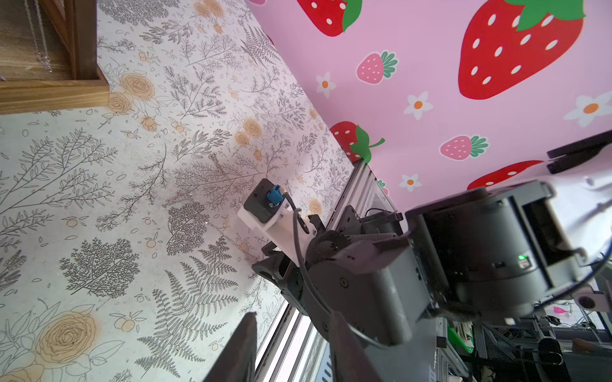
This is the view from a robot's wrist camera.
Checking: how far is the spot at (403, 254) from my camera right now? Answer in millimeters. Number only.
153
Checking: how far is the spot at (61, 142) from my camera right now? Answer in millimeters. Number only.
230
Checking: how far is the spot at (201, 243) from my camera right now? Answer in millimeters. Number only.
295
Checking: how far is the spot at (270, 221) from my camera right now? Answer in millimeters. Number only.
229
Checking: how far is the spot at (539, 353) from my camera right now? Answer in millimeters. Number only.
1538
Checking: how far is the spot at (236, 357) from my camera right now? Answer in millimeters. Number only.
68
